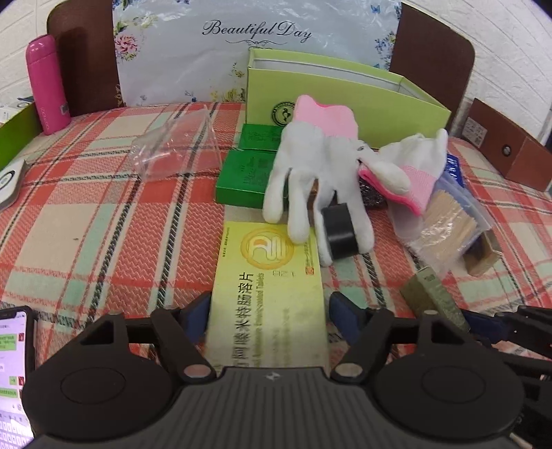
If the robot picked up the tape roll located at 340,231 and carried it to the lime-green box located at 392,110, would that object end up farther from the camera or closer to it than where it started? -> farther
Judging by the image, which way, down or up, should the tape roll go to reach the lime-green box located at 392,110? -> up
To sit in the horizontal centre of the image, should the lime-green box located at 392,110 move right or left? -> left
